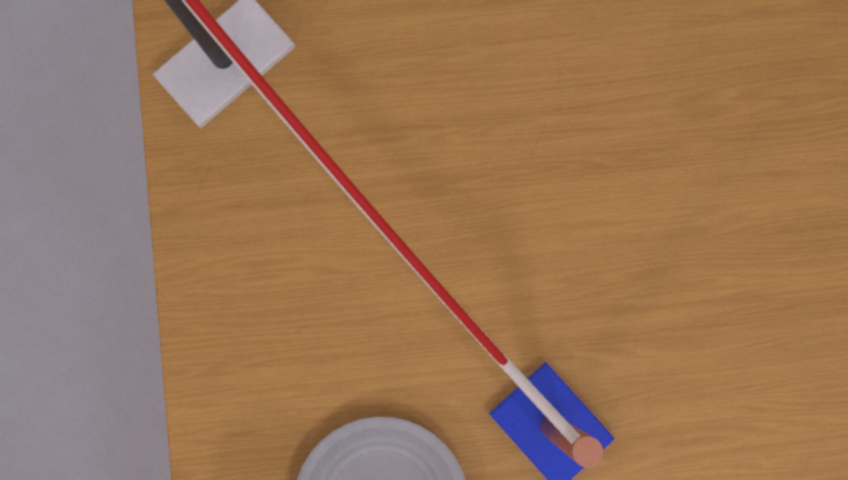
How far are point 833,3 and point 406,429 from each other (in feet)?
1.96

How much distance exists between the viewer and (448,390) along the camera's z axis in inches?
36.30

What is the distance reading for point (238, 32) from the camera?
93.9 centimetres

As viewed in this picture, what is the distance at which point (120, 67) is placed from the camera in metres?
1.90

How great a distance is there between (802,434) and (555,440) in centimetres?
27.7

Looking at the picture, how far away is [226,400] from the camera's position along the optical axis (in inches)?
36.24

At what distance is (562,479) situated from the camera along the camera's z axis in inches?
35.43

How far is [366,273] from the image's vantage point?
0.93 meters

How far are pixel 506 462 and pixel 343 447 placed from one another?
156 mm

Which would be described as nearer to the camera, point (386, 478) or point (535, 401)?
point (535, 401)

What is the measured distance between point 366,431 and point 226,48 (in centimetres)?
39.8

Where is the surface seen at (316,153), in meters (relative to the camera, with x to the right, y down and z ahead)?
(-0.081, -0.065, 0.725)

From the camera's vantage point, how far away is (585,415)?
0.91 metres

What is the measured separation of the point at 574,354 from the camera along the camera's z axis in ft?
3.04

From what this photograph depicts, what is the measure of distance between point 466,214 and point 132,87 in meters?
1.17

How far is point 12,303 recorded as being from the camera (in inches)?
72.94

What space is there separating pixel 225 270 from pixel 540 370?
31.8 cm

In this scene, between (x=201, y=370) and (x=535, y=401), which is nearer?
(x=535, y=401)

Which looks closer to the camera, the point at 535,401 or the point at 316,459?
the point at 535,401

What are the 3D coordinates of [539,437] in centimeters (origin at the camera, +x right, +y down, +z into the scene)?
(10.8, 18.5, 90.3)

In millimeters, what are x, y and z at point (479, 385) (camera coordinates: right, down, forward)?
(53, 140, 923)
